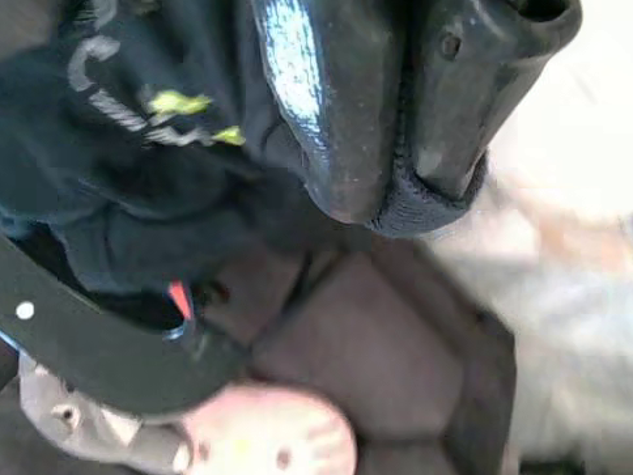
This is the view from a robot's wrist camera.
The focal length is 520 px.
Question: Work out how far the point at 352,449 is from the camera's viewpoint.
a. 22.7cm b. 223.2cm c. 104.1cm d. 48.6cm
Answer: c

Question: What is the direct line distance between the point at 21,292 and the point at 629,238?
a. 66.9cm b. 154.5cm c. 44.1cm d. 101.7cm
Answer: d

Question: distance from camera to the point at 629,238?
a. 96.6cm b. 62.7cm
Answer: a

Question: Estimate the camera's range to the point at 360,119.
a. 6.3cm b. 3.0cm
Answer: a

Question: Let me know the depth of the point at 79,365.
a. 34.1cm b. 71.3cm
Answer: b

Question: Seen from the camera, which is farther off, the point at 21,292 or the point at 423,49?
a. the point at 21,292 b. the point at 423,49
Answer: a

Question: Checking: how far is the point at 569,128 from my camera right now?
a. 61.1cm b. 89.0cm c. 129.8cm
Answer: b

